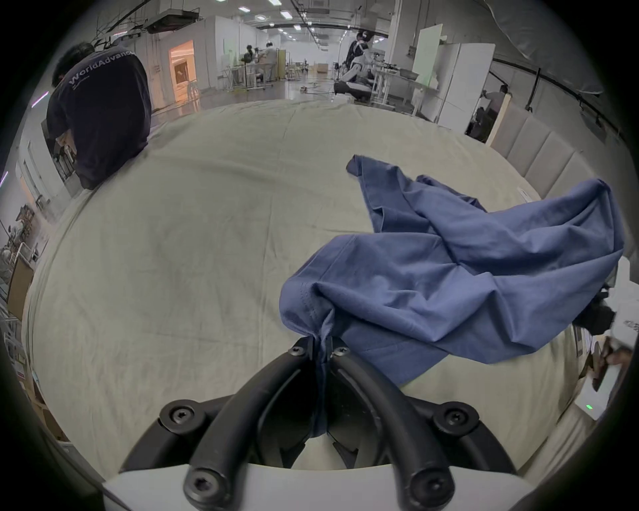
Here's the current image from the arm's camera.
Of the two, pixel x=163, y=341 and pixel x=456, y=222, which is closest to the camera?
(A) pixel x=163, y=341 (B) pixel x=456, y=222
A
Is pixel x=233, y=331 at less than 0.3 meters from the camera?
(A) No (B) Yes
B
I'm trying to tell which is farther from the camera, pixel x=408, y=237 or pixel x=182, y=392.
(A) pixel x=182, y=392 (B) pixel x=408, y=237
B
Estimate the camera's range to pixel x=222, y=217.
(A) 0.635 meters (B) 0.361 meters (C) 0.205 meters (D) 1.117 meters
C
What's the depth of pixel x=297, y=187 in this frame?
(A) 0.712 meters (B) 0.143 meters (C) 0.244 meters (D) 0.417 meters
C
how far is it pixel x=408, y=237 to pixel x=222, y=217
(A) 0.209 meters (B) 0.101 meters (C) 0.431 meters
A
